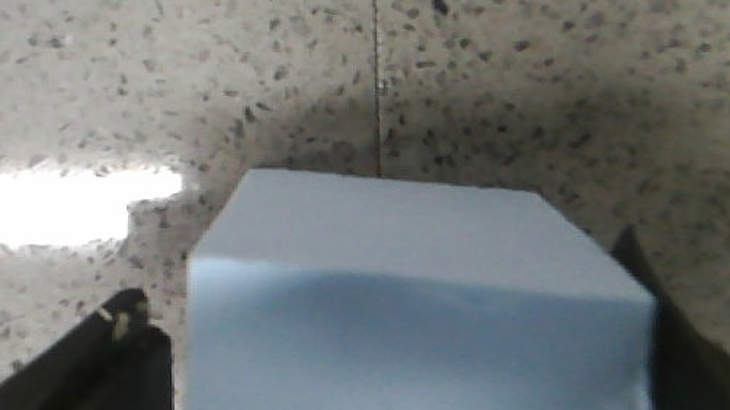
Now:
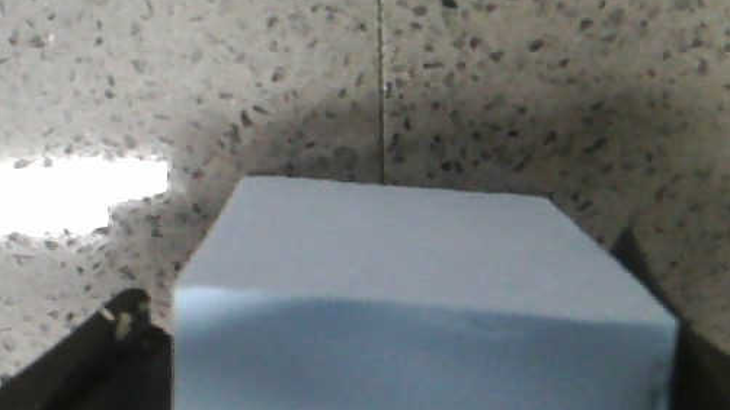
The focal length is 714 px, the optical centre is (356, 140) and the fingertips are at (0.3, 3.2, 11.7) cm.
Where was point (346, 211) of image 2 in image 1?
[344, 197]
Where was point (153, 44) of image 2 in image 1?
[163, 44]
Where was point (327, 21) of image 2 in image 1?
[326, 22]
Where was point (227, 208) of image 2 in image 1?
[233, 197]
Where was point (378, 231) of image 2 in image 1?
[373, 214]
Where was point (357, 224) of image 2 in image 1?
[353, 208]
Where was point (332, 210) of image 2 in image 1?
[330, 196]
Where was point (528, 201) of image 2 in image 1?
[517, 193]
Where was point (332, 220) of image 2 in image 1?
[330, 204]
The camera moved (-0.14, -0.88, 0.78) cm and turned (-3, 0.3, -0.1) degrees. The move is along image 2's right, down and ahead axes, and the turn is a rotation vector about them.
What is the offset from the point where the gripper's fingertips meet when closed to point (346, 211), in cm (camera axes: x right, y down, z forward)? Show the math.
Same point in image 1: (344, 197)
Lens distortion: small
With the camera's turn undone = (344, 197) rotated by (3, -0.3, 0.1) degrees = (340, 159)
Shift in y = 159 - 211 = -52 px
Pixels from centre = 159 - 140 = 19 px
Depth = (focal length * move down - pixels from centre * move ahead) / shift = (714 * (-0.88) - 19 * 0.78) / (-52) = (-628.32 - 14.82) / (-52) = -643.14 / (-52) = 12.4 cm
Right of the camera = (x - centre x) * depth / focal length = (346 - 356) * 12.4 / 714 = -0.2 cm
Down from the camera = (y - centre y) * depth / focal length = (211 - 140) * 12.4 / 714 = 1.2 cm
Offset = (right, down, depth) - fingertips = (-0.2, 1.2, 12.4) - (0.3, 3.2, 11.7) = (-0.5, -2.0, 0.7) cm
Between the fingers? maybe
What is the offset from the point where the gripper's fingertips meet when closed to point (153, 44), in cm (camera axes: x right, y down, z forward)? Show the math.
Same point in image 1: (163, 44)
Lens distortion: small
With the camera's turn undone = (163, 44) rotated by (3, -0.3, 0.1) degrees = (158, 5)
Shift in y = 5 - 44 = -39 px
Pixels from centre = 5 - 140 = -135 px
Depth = (focal length * move down - pixels from centre * move ahead) / shift = (714 * (-0.88) - (-135) * 0.78) / (-39) = (-628.32 - (-105.3)) / (-39) = -523.02 / (-39) = 13.4 cm
Right of the camera = (x - centre x) * depth / focal length = (153 - 356) * 13.4 / 714 = -3.8 cm
Down from the camera = (y - centre y) * depth / focal length = (44 - 140) * 13.4 / 714 = -1.8 cm
Offset = (right, down, depth) - fingertips = (-3.8, -1.8, 13.4) - (0.3, 3.2, 11.7) = (-4.1, -5.0, 1.7) cm
Between the fingers? no
